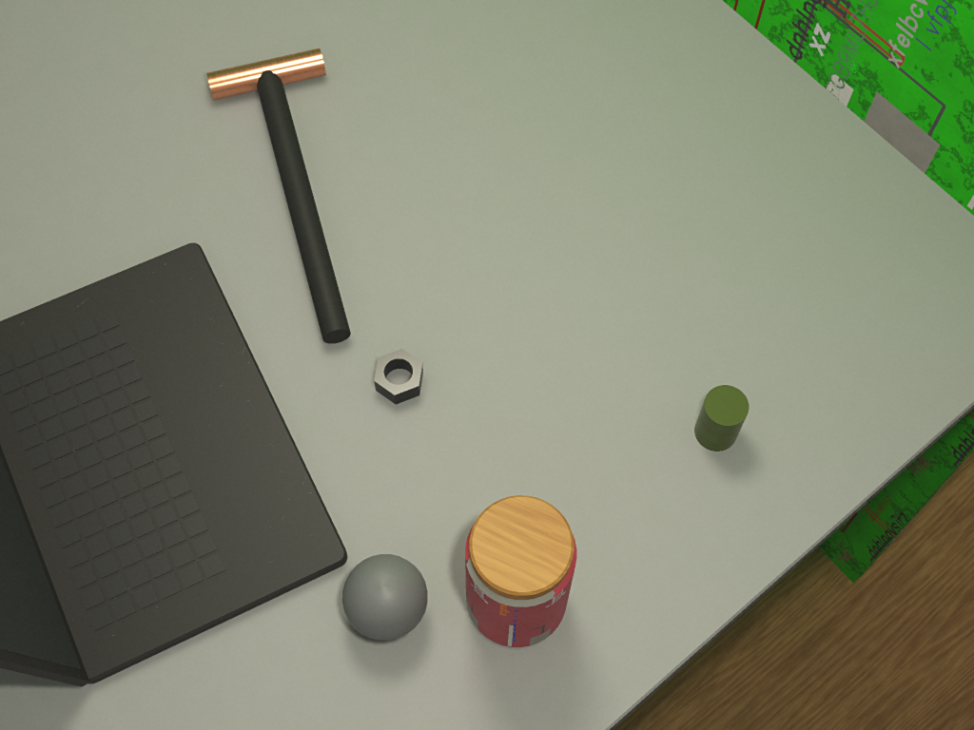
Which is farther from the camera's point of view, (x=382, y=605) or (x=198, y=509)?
(x=198, y=509)

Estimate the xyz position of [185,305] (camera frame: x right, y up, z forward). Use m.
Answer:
(-0.265, 0.052, 1.189)

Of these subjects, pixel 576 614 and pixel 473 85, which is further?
pixel 473 85

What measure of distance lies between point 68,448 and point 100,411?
41mm

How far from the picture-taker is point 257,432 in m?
1.137

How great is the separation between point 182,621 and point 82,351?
0.857ft

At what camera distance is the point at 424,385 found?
117.0cm

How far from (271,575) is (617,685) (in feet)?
0.947

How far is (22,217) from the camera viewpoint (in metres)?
1.241

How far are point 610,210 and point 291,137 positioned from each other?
303 millimetres

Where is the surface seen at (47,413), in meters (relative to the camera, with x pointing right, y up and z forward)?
(-0.372, -0.041, 1.143)

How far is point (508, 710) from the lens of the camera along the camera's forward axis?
3.449 feet

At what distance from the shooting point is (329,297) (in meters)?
1.178

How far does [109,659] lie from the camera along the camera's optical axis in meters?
1.054

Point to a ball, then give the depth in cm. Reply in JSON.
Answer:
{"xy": [384, 597], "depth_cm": 102.2}

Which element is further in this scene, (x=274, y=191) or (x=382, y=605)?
(x=274, y=191)

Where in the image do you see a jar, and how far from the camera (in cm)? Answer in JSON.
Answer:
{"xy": [518, 570], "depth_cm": 95.0}

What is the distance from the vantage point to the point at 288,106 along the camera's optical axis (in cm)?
127.6

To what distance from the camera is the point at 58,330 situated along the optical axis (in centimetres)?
117.7
